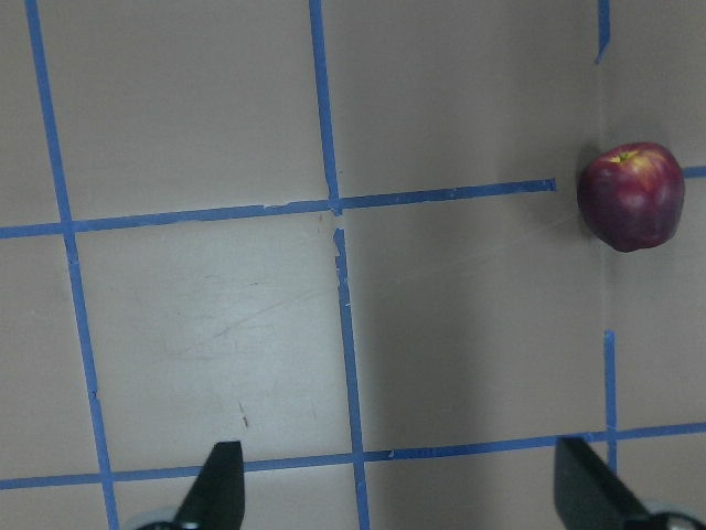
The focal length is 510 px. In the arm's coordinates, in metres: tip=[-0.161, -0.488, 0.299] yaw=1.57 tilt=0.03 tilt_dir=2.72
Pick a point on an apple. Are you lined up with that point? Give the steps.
Apple: pixel (631, 188)
Going straight down, the gripper lands at: (368, 301)
Gap right in the image ≈ 0.200 m
Gap up in the image ≈ 0.092 m
Image right, in the arm's axes = (cos(yaw), sin(yaw)) = (cos(1.57), sin(1.57)) = (0.001, 1.000)
Image up, in the arm's axes = (-sin(yaw), cos(yaw)) = (-1.000, 0.001)
Move = gap right × image right + gap up × image up = 0.200 × (0.001, 1.000) + 0.092 × (-1.000, 0.001) = (-0.092, 0.200) m
New position = tip + move = (-0.161, -0.488) + (-0.092, 0.200) = (-0.253, -0.288) m
Length of the move = √((-0.092)² + 0.200²) = 0.220 m
Lined up (within 0.02 m)? 0.220 ≥ 0.02, so no
